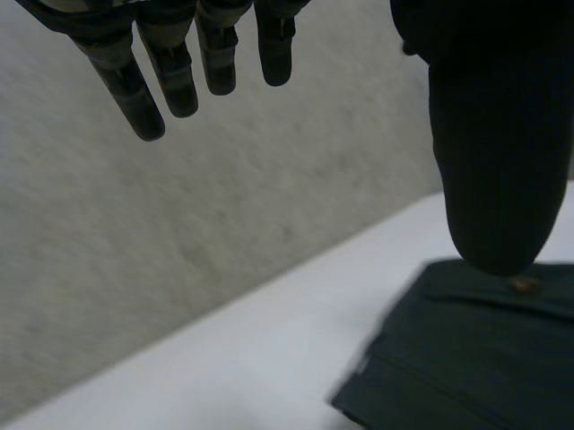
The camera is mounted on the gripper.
Give me the range from the camera to pixel <295, 402>. [m]
Answer: 0.361m
Who's closer to the camera, pixel <137, 286> or pixel <369, 202>?
Answer: pixel <137, 286>
Which of pixel <291, 204> and pixel <135, 211> is the camera farther from?
Answer: pixel <291, 204>
